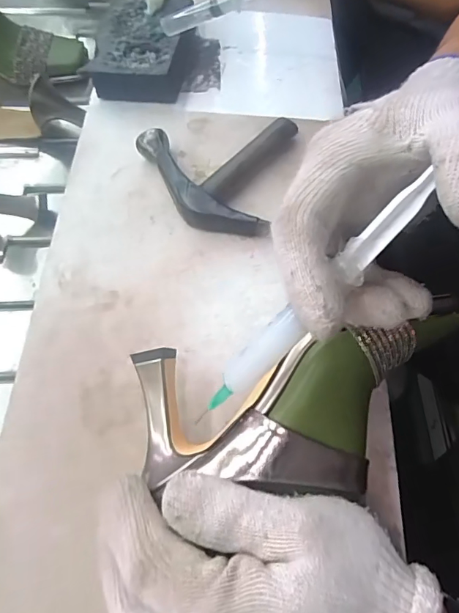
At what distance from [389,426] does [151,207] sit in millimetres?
253

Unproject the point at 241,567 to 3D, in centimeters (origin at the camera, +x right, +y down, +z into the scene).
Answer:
(0.8, 10.8, 20.3)

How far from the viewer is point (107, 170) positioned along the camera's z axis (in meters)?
0.41

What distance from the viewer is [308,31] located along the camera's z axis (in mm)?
474

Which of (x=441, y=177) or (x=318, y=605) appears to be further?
(x=318, y=605)

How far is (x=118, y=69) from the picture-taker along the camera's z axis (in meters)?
0.42

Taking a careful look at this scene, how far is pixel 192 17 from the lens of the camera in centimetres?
41.0

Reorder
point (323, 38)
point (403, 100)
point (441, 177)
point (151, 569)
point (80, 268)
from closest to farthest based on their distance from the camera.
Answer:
point (441, 177) → point (403, 100) → point (151, 569) → point (80, 268) → point (323, 38)

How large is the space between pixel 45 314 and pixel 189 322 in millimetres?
104

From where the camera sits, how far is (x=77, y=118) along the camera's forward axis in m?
0.48

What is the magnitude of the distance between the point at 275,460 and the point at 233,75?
15.11 inches

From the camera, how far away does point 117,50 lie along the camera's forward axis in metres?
0.43

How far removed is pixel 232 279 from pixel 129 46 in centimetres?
26.5

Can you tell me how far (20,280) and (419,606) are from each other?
1.285 ft

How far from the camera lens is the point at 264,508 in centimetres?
21.4

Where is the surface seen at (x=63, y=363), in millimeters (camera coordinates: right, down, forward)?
(-108, 35, 334)

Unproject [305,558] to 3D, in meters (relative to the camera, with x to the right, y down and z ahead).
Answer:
(0.035, 0.105, 0.199)

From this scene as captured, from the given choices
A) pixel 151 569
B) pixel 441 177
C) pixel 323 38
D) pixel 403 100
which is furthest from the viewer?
pixel 323 38

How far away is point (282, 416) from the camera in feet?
0.79

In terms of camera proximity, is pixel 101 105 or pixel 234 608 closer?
pixel 234 608

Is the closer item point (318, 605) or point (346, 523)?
point (318, 605)

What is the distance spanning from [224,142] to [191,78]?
0.322ft

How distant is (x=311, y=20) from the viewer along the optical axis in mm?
479
